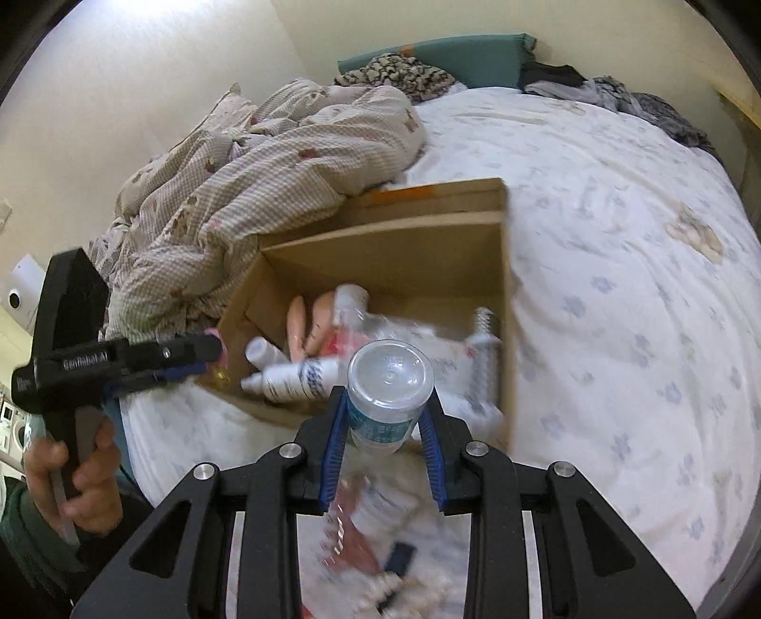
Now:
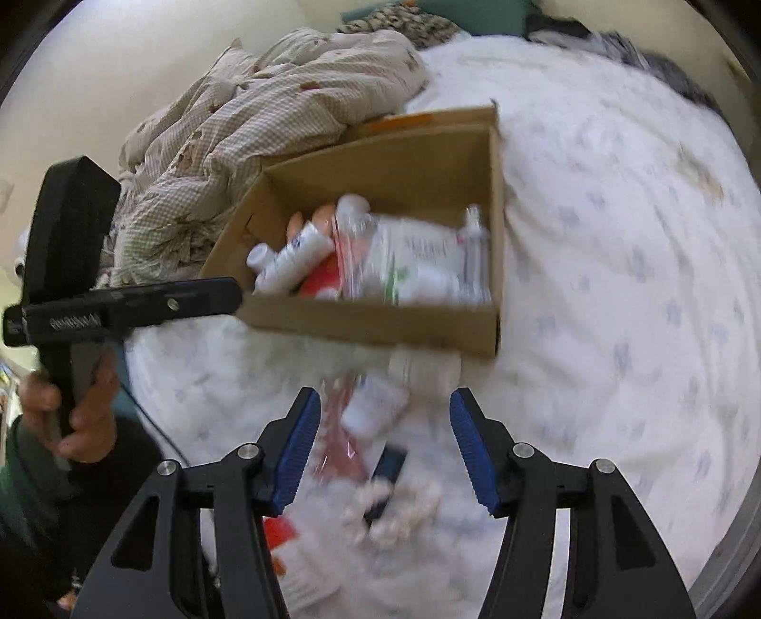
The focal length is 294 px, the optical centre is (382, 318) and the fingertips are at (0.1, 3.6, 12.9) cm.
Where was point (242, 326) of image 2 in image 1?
[243, 414]
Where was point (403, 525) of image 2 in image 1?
[414, 610]
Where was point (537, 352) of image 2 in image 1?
[541, 449]
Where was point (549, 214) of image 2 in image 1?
[554, 302]
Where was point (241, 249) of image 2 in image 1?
[239, 337]
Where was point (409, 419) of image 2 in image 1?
[417, 522]
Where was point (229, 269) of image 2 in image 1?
[228, 358]
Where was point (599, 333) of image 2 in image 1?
[601, 425]
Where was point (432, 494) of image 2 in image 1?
[440, 584]
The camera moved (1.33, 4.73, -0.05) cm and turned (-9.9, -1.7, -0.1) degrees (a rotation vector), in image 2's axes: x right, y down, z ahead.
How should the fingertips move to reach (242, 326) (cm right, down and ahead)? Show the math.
Match in image 1: (243, 414)
Lens distortion: too large to triangulate
Estimated depth ≈ 32.1 cm
Right of the camera ≈ -16.7 cm
Down from the camera ≈ 0.9 cm
Offset = (right, down, depth) - fingertips = (-16.7, 0.9, 32.1) - (0.1, 3.6, 12.9) = (-16.8, -2.7, 19.2) cm
Between the fingers? no
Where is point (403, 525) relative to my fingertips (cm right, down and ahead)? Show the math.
Match in image 1: (414, 610)
Lens distortion: too large to triangulate
Estimated depth ≈ 18.0 cm
Right of the camera ≈ 1.6 cm
Down from the camera ≈ 15.5 cm
Offset = (right, down, depth) - fingertips = (1.6, 15.5, 18.0) - (0.1, 3.6, 12.9) = (1.5, 11.9, 5.1) cm
Between the fingers? no
